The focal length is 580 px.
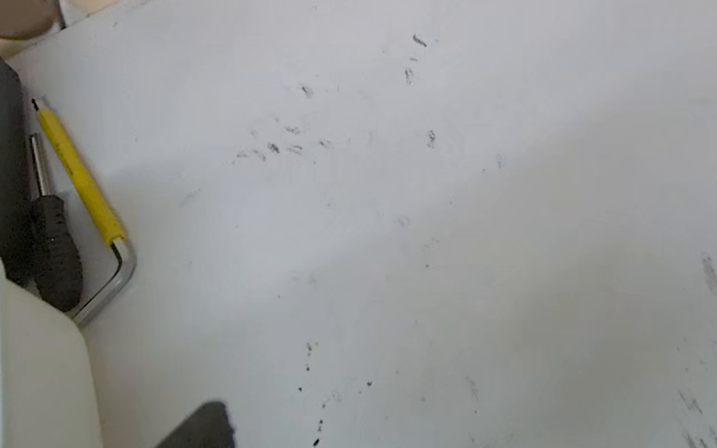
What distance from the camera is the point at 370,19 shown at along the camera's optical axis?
35.9 cm

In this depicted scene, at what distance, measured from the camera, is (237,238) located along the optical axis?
0.32 m

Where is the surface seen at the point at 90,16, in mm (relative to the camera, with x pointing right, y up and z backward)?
(-217, 165, -515)

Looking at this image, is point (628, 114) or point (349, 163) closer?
point (628, 114)

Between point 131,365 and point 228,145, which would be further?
point 228,145

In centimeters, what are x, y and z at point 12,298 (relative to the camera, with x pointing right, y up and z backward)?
(-12.8, -2.2, -26.3)

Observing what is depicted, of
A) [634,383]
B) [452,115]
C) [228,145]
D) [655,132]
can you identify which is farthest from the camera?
[228,145]

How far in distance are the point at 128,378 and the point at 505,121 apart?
20.5cm

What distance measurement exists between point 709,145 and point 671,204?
3.3 centimetres

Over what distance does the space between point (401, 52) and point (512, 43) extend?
0.220ft

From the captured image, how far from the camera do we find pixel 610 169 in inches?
9.64

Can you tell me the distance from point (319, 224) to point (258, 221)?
36 mm

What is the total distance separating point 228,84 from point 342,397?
8.21 inches

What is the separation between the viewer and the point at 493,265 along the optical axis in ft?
0.82

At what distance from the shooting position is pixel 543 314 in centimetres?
23.2

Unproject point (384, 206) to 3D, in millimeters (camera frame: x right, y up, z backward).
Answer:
(15, 9, -288)

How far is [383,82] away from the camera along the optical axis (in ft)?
1.07

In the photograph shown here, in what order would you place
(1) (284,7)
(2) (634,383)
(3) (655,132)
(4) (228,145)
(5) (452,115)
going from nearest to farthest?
(2) (634,383) < (3) (655,132) < (5) (452,115) < (4) (228,145) < (1) (284,7)

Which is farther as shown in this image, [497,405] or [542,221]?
[542,221]

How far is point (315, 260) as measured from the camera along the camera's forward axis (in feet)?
0.95

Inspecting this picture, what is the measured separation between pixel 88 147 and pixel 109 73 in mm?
61

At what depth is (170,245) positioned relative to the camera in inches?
13.20

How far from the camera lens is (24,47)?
0.52 meters
